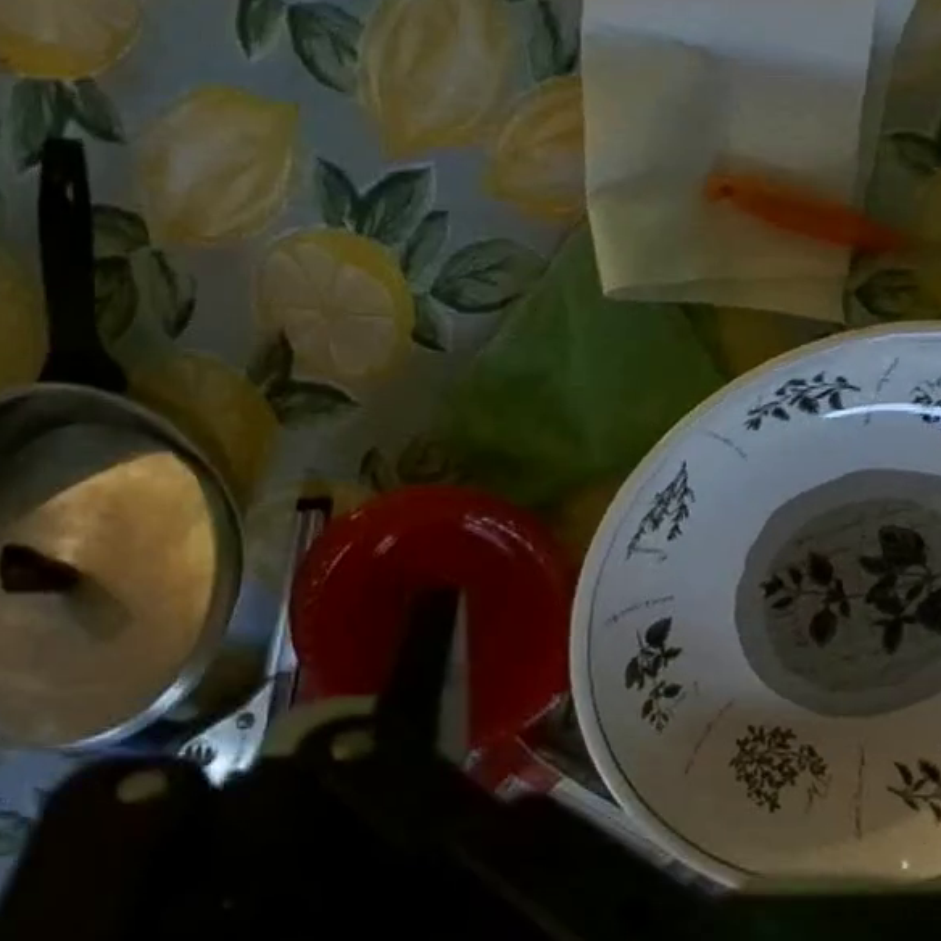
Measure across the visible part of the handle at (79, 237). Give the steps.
Actual span ~ 10.7 cm
Opposite edges: (78, 145), (83, 385)
Span in pixels = sqrt((83 - 78)**2 + (385 - 145)**2) = 240 px
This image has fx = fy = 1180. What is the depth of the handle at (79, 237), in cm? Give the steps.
Depth = focal length * actual span / span in pixels = 1180 * 10.7 / 240 = 52.6 cm
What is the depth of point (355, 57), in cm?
54.0
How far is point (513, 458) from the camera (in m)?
0.603
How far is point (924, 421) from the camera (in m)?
0.606
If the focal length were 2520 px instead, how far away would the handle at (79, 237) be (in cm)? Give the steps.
Depth = focal length * actual span / span in pixels = 2520 * 10.7 / 240 = 112.3 cm
